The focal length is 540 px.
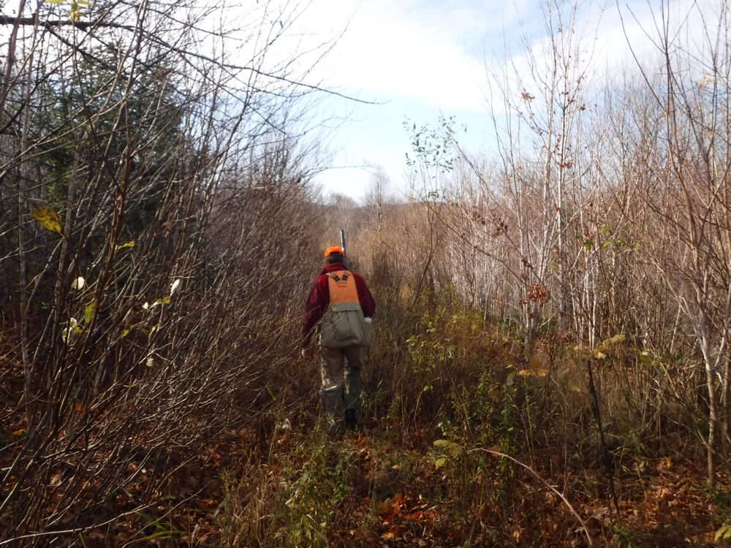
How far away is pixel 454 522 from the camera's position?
3.27 m

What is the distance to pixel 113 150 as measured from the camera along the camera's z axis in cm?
410

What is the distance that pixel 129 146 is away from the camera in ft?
5.89

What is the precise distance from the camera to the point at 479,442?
153 inches

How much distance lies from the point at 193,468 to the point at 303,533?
126cm

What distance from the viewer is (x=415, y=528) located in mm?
3344

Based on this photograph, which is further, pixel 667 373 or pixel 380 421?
pixel 380 421

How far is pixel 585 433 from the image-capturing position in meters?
4.24

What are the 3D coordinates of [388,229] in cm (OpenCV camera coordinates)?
(65, -125, 1509)

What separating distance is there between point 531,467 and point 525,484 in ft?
0.39

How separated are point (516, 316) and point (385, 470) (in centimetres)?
470

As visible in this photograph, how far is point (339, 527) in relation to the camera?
3252 millimetres

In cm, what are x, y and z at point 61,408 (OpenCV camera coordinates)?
(-119, 52, 209)

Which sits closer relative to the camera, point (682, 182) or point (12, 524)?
point (12, 524)

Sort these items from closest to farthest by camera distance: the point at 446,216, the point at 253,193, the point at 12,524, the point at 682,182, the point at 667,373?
the point at 12,524 < the point at 682,182 < the point at 667,373 < the point at 253,193 < the point at 446,216

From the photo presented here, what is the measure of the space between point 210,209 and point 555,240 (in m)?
4.33

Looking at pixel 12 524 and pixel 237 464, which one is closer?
pixel 12 524

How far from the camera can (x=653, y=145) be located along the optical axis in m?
4.31

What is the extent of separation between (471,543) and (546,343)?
368 centimetres

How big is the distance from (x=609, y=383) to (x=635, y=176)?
1.82 meters

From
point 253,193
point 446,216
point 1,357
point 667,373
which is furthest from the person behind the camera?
point 446,216

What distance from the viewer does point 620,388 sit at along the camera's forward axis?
14.9 feet

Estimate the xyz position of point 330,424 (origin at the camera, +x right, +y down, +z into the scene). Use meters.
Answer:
(-0.29, 1.26, 4.50)
